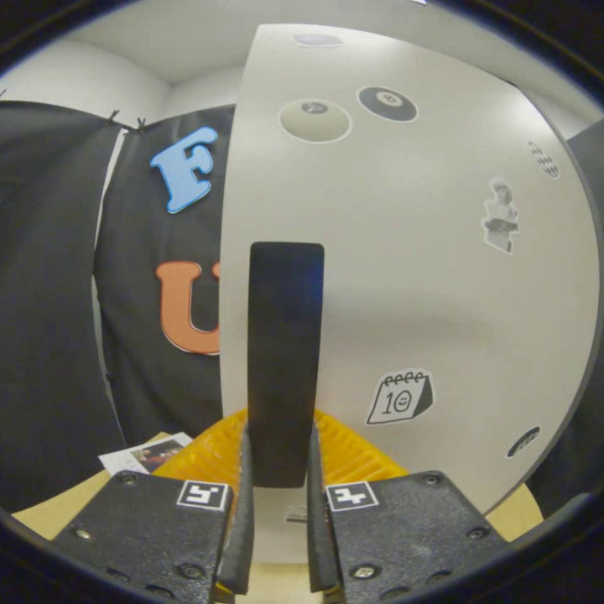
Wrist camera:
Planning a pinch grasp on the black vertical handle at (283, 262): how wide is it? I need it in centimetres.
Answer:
3.2 cm
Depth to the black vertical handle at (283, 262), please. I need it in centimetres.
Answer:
11.8 cm
